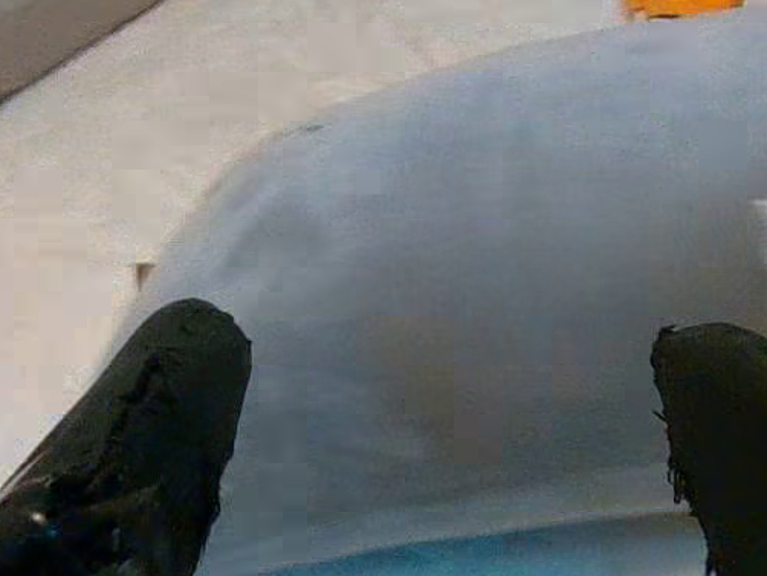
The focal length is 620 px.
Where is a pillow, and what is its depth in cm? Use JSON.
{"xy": [454, 262], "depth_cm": 16.1}
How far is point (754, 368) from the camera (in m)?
0.079
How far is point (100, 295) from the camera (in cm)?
40.5
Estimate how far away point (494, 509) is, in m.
0.182
